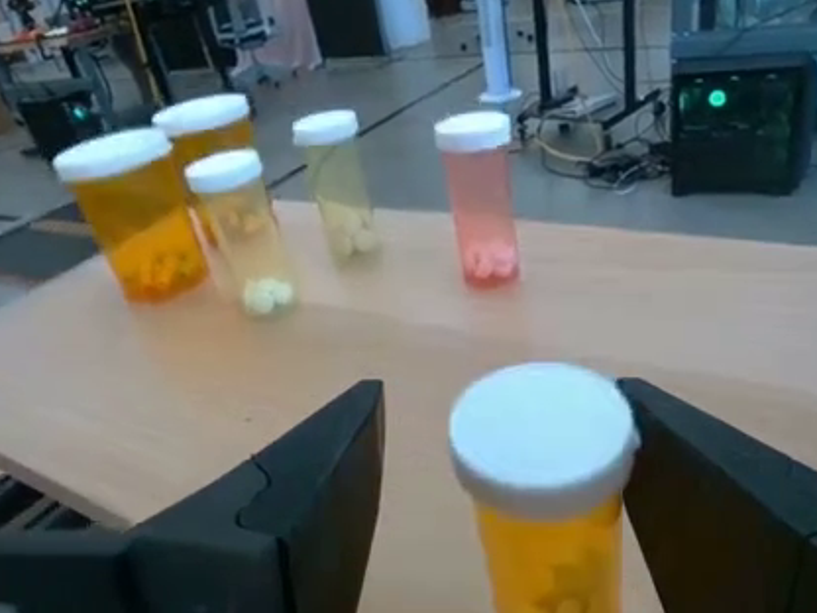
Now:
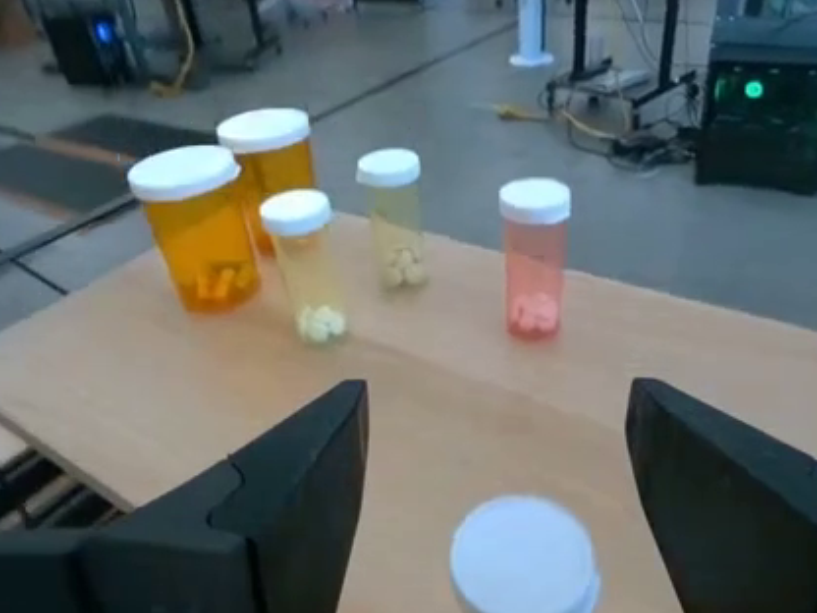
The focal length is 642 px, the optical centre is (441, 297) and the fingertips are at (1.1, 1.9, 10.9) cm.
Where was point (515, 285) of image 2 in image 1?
[467, 235]
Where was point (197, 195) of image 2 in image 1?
[127, 172]
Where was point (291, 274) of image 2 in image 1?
[233, 252]
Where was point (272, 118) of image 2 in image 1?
[209, 105]
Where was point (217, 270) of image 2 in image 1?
[159, 258]
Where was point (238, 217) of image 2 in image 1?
[183, 213]
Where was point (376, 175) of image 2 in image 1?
[309, 134]
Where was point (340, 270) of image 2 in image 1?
[289, 248]
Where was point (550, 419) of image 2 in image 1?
[513, 355]
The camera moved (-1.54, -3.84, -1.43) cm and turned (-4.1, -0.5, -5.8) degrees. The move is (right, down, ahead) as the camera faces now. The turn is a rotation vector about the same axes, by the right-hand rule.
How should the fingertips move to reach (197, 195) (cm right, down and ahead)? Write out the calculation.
Match in image 1: (127, 172)
Lens distortion: small
Without the rotation = (127, 172) rotated by (4.1, 0.5, 5.8) degrees = (145, 93)
Disparity in y = 93 - 195 = -102 px
Pixels from centre = 93 - 297 = -204 px
Depth = (focal length * move down - pixels from centre * move ahead) / disparity = (642 * (-3.84) - (-204) * (-1.43)) / (-102) = (-2465.28 - 291.72) / (-102) = -2757 / (-102) = 27.0 cm
Right of the camera = (x - centre x) * depth / focal length = (197 - 441) * 27.0 / 642 = -10.3 cm
Down from the camera = (y - centre y) * depth / focal length = (195 - 297) * 27.0 / 642 = -4.3 cm
Offset = (right, down, depth) - fingertips = (-10.3, -4.3, 27.0) - (1.1, 1.9, 10.9) = (-11.4, -6.2, 16.1) cm
Would the fingertips close on that exact spot? no
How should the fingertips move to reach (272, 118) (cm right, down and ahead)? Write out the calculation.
Match in image 1: (209, 105)
Lens distortion: small
Without the rotation = (209, 105) rotated by (4.1, 0.5, 5.8) degrees = (233, 32)
Disparity in y = 32 - 118 = -86 px
Pixels from centre = 32 - 297 = -265 px
Depth = (focal length * move down - pixels from centre * move ahead) / disparity = (642 * (-3.84) - (-265) * (-1.43)) / (-86) = (-2465.28 - 378.95) / (-86) = -2844.23 / (-86) = 33.1 cm
Right of the camera = (x - centre x) * depth / focal length = (272 - 441) * 33.1 / 642 = -8.7 cm
Down from the camera = (y - centre y) * depth / focal length = (118 - 297) * 33.1 / 642 = -9.2 cm
Offset = (right, down, depth) - fingertips = (-8.7, -9.2, 33.1) - (1.1, 1.9, 10.9) = (-9.8, -11.1, 22.2) cm
Would the fingertips close on that exact spot? no
